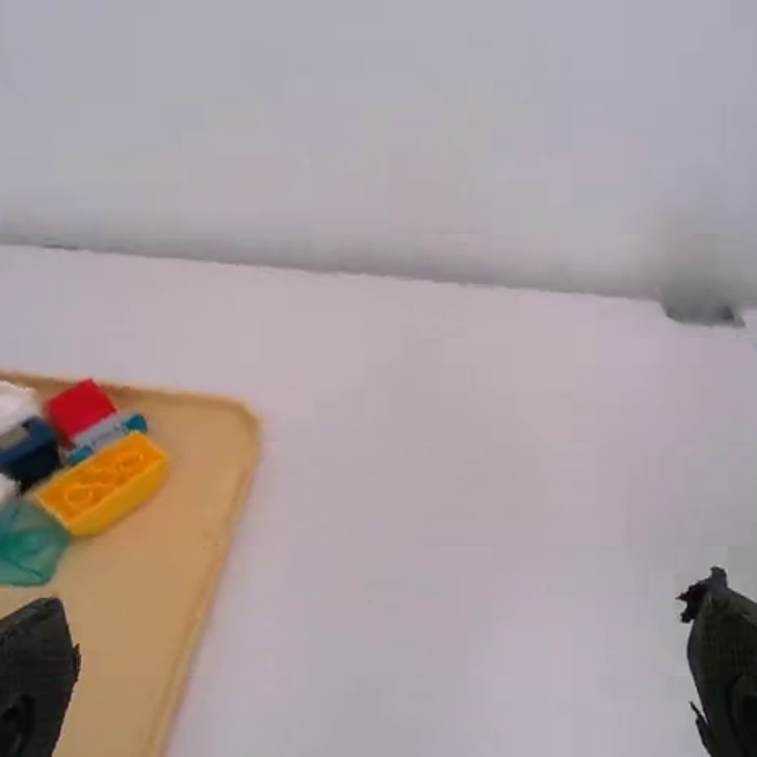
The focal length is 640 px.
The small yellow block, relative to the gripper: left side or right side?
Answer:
From what I can see, left.
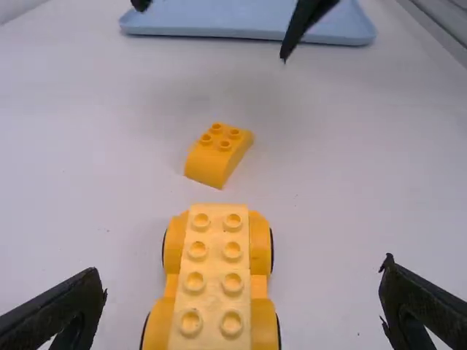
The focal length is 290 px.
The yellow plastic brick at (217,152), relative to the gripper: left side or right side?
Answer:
From what I can see, left.
